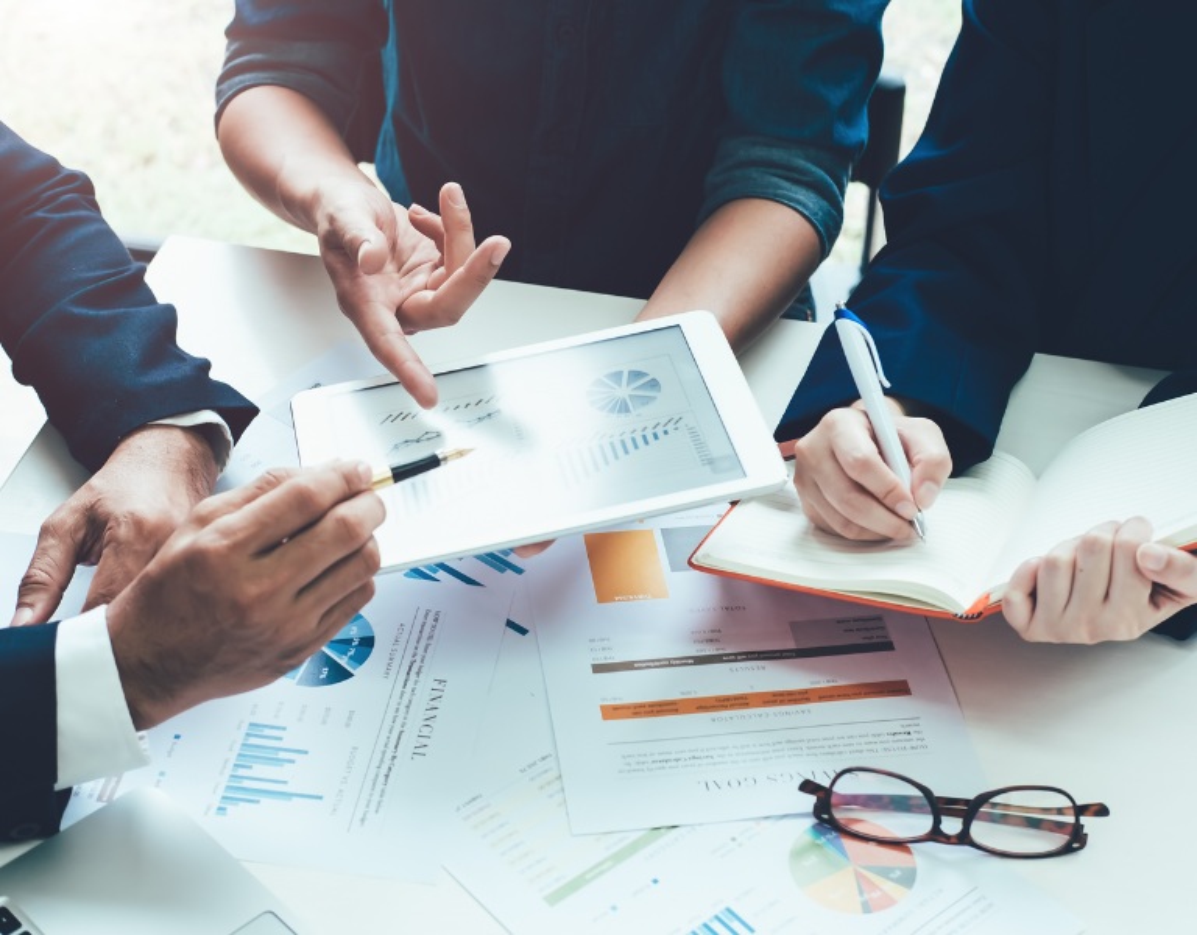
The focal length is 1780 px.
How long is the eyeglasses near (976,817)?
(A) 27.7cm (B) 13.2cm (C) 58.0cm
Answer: B
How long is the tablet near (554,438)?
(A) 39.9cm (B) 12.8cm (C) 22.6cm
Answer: C
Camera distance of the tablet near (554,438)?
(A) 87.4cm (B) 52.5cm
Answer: A
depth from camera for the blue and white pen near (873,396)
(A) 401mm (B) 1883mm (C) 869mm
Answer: C
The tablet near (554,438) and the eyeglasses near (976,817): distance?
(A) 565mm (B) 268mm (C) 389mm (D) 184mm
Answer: B
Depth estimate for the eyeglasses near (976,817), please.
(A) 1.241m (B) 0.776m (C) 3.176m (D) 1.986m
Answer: B
